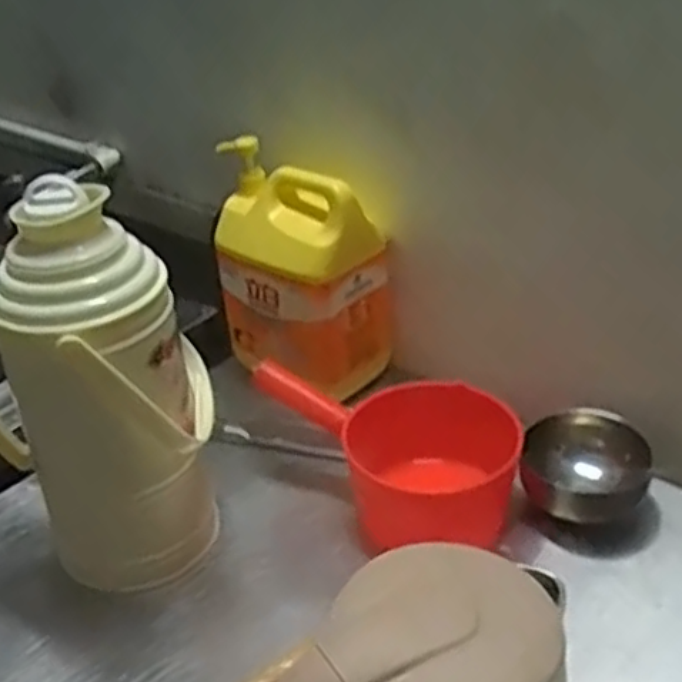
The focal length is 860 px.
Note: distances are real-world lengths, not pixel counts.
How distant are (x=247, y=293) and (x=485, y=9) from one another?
434 millimetres

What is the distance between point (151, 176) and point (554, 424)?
2.774 ft

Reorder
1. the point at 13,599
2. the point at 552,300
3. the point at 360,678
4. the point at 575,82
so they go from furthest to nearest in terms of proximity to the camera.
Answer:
the point at 552,300, the point at 575,82, the point at 13,599, the point at 360,678

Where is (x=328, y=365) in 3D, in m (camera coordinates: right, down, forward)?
(-0.015, 0.031, 1.068)

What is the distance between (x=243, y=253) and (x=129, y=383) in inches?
13.22

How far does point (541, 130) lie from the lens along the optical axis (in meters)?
1.129

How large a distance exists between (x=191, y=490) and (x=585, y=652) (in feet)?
1.254

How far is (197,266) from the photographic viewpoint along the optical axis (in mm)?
1394

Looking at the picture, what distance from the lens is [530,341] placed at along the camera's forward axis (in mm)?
1246

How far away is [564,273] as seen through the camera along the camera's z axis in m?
1.195

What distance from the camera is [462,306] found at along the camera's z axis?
127.7cm

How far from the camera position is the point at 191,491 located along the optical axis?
820mm

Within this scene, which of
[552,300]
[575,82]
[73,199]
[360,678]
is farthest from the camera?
[552,300]

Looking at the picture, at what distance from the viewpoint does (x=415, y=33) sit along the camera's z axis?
3.341ft

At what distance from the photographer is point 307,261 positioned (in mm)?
986

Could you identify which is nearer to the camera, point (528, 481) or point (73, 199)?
point (73, 199)

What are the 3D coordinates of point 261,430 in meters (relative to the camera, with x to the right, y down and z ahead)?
(-0.096, 0.108, 1.037)

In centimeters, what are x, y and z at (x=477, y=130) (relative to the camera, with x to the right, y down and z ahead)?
(17.8, -27.5, 113.7)

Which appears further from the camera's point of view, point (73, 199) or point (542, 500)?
point (542, 500)

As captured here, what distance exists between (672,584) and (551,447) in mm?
173

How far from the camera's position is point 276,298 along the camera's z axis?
103.9 cm

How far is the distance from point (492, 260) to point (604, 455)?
0.429 metres
